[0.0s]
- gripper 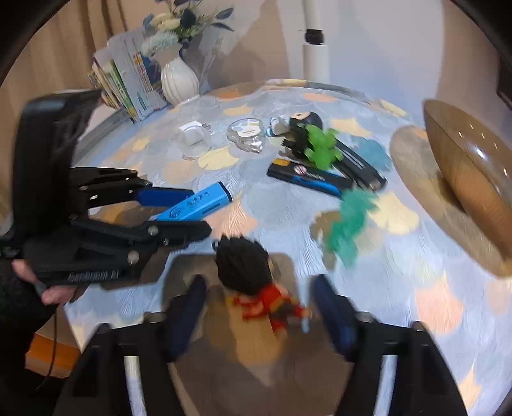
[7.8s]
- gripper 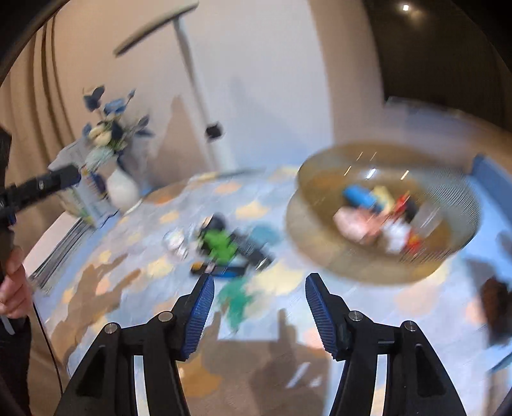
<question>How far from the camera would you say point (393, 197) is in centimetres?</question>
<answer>27.0 centimetres.</answer>
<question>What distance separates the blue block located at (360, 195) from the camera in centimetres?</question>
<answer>25.2 centimetres.</answer>
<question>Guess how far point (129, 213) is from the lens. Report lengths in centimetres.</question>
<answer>46.9 centimetres.</answer>
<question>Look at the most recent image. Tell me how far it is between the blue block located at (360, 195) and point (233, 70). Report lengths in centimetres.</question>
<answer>36.9 centimetres.</answer>
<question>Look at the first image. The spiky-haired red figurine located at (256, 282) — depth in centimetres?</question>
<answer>10.7 centimetres.</answer>
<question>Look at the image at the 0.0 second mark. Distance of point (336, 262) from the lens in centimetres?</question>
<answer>12.5 centimetres.</answer>
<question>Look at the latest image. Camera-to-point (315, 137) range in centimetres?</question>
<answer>40.5 centimetres.</answer>
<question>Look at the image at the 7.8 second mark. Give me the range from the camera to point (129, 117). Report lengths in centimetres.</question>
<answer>43.9 centimetres.</answer>
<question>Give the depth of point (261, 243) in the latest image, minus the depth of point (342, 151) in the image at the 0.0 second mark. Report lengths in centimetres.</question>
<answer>8.8 centimetres.</answer>
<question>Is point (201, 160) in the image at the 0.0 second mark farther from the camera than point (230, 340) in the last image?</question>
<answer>Yes.</answer>
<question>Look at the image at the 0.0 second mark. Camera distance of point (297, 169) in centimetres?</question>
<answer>17.1 centimetres.</answer>
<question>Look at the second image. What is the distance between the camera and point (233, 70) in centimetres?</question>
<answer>33.1 centimetres.</answer>
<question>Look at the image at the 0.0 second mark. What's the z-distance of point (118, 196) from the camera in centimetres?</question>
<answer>13.6 centimetres.</answer>
